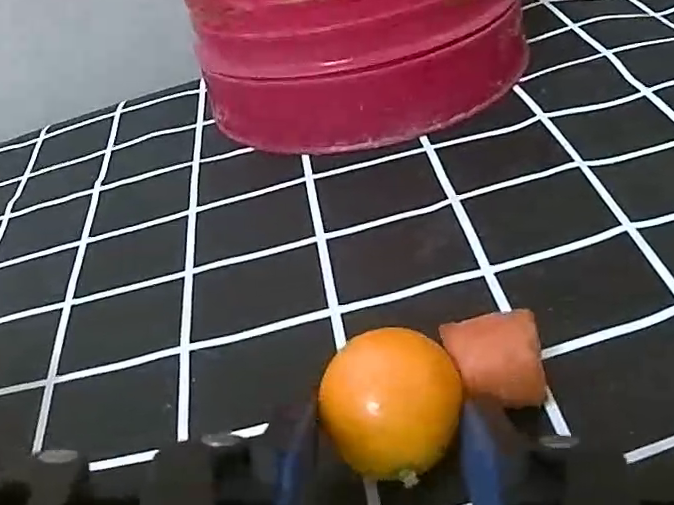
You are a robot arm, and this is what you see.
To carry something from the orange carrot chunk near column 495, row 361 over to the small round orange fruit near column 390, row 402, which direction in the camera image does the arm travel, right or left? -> left
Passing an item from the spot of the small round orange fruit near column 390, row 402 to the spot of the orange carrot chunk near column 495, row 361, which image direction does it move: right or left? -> right
